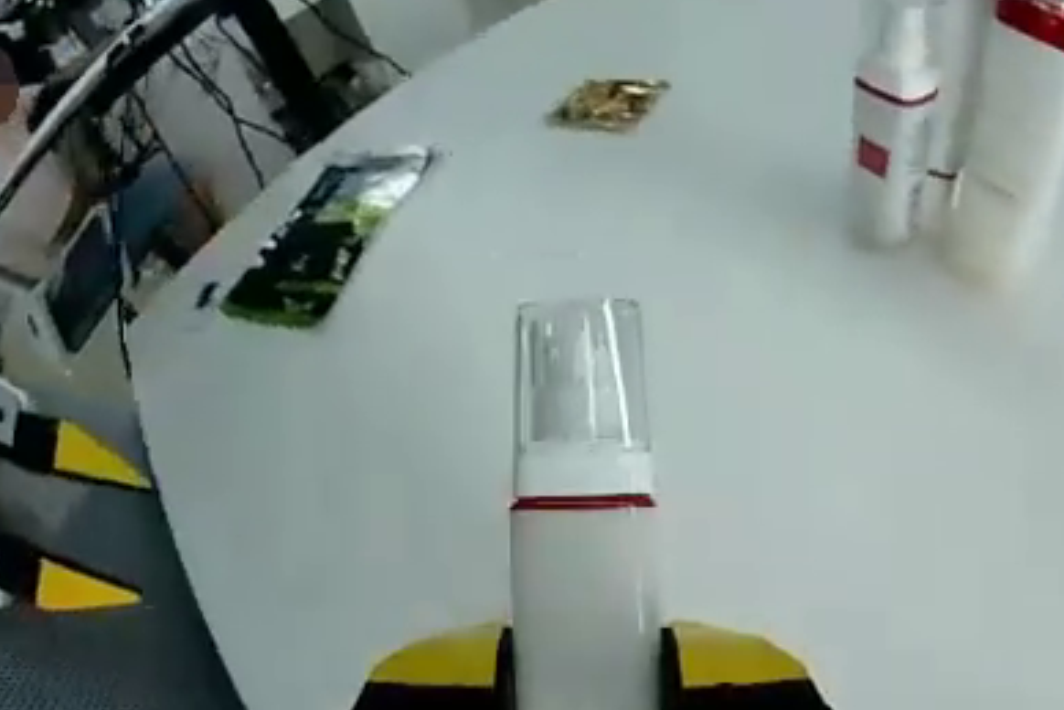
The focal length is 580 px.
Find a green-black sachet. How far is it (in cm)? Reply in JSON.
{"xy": [324, 228], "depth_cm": 34.5}
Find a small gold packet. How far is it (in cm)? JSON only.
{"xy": [607, 100], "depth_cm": 35.3}
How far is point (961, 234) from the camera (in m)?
0.210
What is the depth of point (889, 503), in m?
0.178
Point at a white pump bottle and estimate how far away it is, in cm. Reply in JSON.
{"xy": [585, 634], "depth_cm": 10.0}
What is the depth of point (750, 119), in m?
0.310
